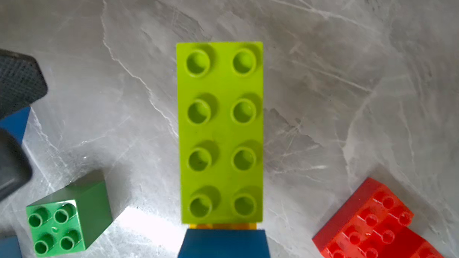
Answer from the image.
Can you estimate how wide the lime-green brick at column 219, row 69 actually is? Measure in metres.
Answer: 0.031 m
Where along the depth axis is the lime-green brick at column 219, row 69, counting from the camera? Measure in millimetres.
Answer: 91 mm
